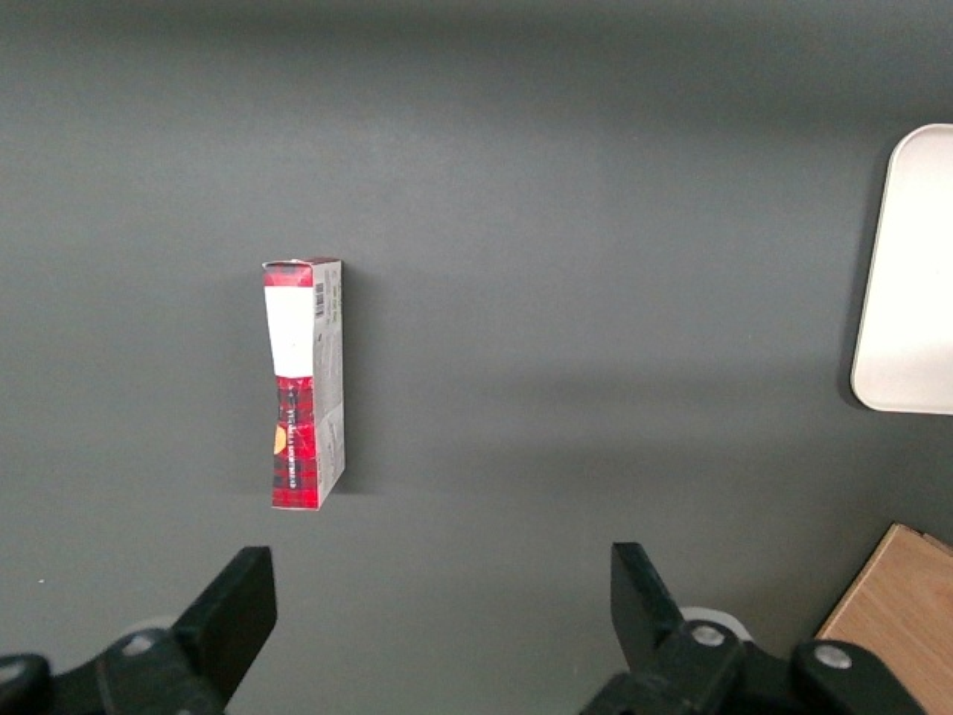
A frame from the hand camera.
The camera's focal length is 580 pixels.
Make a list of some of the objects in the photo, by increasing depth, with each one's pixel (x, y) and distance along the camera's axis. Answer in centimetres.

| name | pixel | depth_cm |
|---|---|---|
| red and white box | [303, 298] | 43.0 |
| brown wooden box | [900, 608] | 53.0 |
| white plastic tray | [904, 355] | 53.7 |

